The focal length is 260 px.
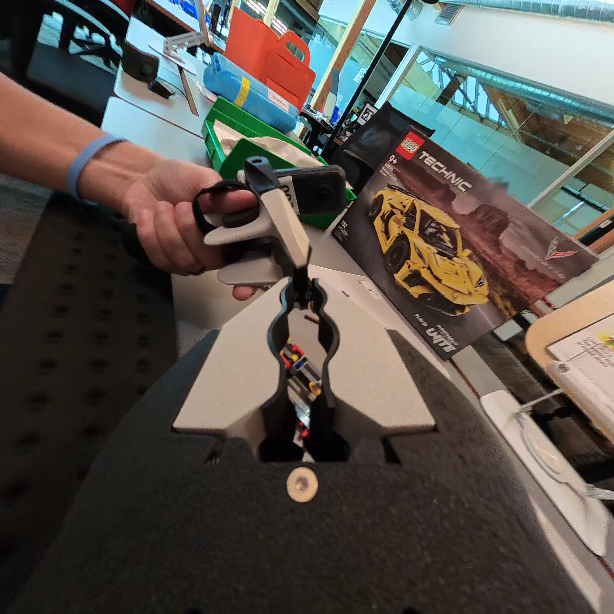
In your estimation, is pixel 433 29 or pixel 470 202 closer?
pixel 470 202

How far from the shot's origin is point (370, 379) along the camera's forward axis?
7.6cm

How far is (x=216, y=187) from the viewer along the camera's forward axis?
175mm

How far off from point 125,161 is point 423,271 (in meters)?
0.480

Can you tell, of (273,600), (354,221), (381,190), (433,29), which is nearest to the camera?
(273,600)

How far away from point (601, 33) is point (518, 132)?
3.230 ft

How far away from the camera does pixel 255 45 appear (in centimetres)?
108.0

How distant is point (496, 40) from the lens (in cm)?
361.0

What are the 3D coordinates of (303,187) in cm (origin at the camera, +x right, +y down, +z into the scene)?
(-0.3, -11.9, 25.7)

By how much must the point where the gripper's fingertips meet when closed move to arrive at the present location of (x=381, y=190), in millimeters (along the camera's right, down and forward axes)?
(158, -231, 393)

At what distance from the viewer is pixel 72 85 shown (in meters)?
0.924

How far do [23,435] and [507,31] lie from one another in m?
5.821

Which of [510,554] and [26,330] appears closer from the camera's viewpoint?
[510,554]

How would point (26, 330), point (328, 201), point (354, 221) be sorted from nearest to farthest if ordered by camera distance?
point (26, 330)
point (328, 201)
point (354, 221)

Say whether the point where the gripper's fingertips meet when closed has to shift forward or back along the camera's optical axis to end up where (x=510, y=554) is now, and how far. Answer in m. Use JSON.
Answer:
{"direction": "back", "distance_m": 0.111}

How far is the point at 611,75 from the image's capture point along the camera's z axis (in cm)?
270.5

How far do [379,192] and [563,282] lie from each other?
0.350m

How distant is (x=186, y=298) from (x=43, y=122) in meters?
0.175

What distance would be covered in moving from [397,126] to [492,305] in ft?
4.793

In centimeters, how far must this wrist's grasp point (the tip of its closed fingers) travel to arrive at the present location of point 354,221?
48.7

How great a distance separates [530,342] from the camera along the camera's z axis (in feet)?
1.355

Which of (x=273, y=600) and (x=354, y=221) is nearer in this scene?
(x=273, y=600)

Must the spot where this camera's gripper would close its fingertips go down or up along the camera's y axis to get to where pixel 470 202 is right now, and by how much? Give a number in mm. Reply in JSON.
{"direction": "up", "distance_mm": 166}

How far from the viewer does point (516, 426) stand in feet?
1.536

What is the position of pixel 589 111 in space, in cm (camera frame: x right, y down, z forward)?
(325.8, -225.6, 296.7)

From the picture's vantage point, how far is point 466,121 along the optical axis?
4022 mm

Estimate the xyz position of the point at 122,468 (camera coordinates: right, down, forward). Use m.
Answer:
(-0.040, 0.035, 0.056)
